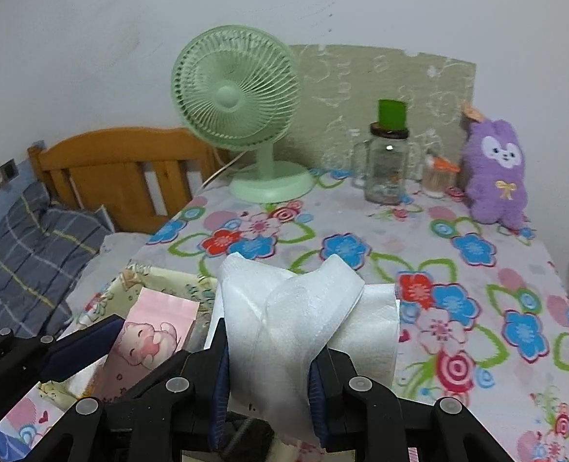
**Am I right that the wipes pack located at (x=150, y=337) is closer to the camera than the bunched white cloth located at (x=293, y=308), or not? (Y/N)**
N

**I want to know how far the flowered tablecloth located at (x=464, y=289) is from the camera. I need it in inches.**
Close to 13.7 inches.

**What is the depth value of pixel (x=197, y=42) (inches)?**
Depth: 15.2 inches.

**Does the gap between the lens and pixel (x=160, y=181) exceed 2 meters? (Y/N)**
N

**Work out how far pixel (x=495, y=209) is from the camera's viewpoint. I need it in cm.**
Approximately 45.0 centimeters.

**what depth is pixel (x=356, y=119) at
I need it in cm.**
Roughly 60.5 centimeters from the viewpoint.

